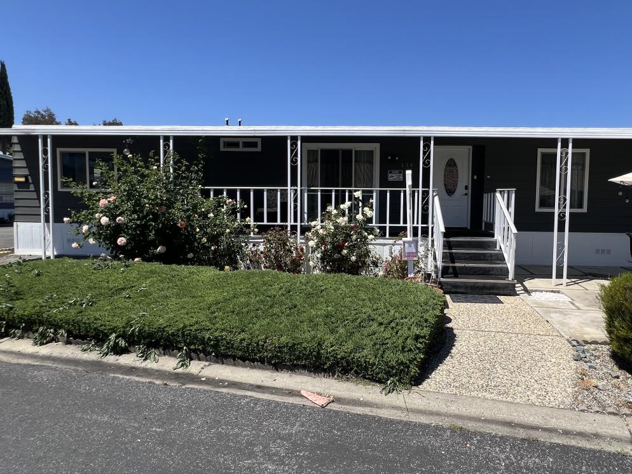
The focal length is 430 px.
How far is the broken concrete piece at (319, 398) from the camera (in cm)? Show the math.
Opposite edges: (299, 391), (333, 400)
Actual size ~ 28.6 cm
Size in pixels = sqrt((333 - 299)**2 + (400 - 391)**2) = 35 px
Distance = focal length * actual size / size in pixels = 430 * 28.6 / 35 = 351.4 cm
